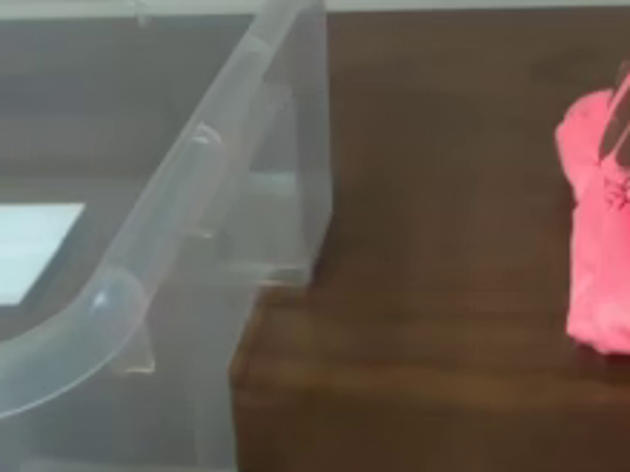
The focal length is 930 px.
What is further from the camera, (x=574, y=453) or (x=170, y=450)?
(x=574, y=453)

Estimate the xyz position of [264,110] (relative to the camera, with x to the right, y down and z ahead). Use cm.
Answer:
(-1.3, -3.6, 26.0)

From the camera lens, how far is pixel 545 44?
540 mm

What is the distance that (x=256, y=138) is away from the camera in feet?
0.83

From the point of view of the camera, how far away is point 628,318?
32.4 centimetres

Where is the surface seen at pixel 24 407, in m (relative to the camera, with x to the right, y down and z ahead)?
(-0.052, 0.031, 0.181)

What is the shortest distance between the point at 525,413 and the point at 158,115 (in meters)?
0.22

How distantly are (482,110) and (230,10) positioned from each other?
6.25 inches

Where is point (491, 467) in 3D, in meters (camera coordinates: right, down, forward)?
(0.058, 0.074, 0.304)

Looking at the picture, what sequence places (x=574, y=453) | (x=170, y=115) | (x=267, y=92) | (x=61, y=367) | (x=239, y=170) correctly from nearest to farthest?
(x=61, y=367), (x=239, y=170), (x=267, y=92), (x=574, y=453), (x=170, y=115)

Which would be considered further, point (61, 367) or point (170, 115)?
point (170, 115)

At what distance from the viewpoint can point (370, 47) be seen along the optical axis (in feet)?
1.86

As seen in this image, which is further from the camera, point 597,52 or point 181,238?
point 597,52

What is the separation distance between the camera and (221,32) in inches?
15.93

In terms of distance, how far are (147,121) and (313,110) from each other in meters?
0.11

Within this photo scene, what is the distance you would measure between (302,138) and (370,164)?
0.10 meters

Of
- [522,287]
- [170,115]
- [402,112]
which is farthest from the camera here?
[402,112]

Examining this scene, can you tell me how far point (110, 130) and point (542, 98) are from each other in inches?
8.80

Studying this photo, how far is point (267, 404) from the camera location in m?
0.34

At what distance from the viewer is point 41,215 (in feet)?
1.45

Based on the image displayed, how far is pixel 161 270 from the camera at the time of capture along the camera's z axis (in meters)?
0.20

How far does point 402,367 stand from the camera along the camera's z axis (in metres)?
0.35

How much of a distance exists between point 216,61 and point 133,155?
2.71 inches
